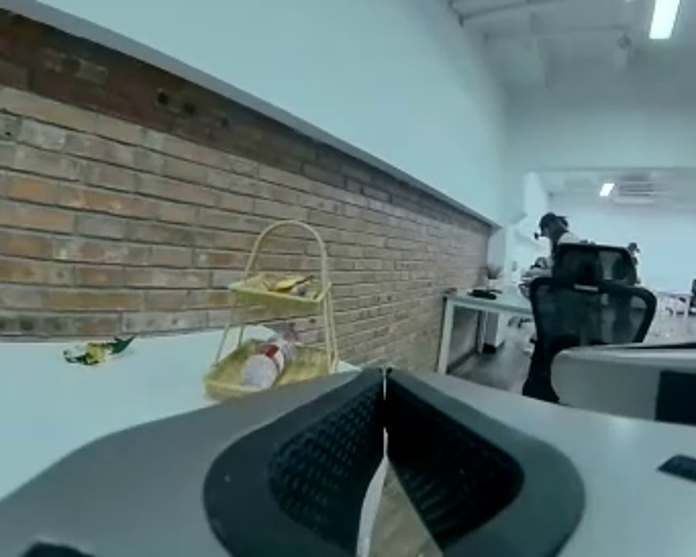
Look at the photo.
Please estimate how far the surface at <386, 135> lies from the surface at <276, 11>.
=> Approx. 669 millimetres
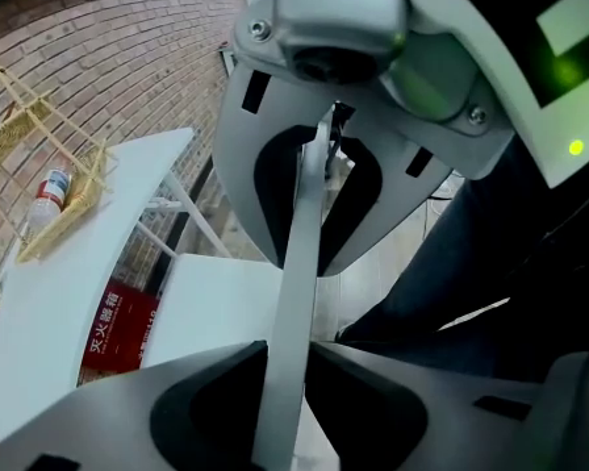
Please estimate how far the surface at <226, 183> lies from the surface at <275, 375>.
=> Approx. 98 millimetres
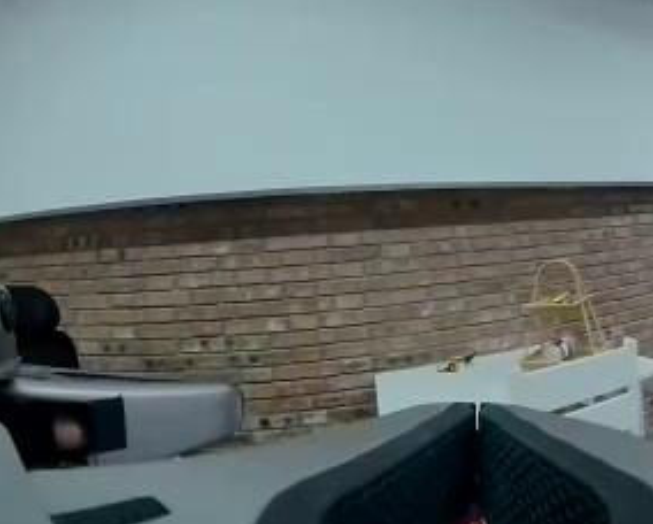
Please estimate how far the surface at <541, 196> lies from the surface at <536, 93>.
=> Approx. 459 millimetres
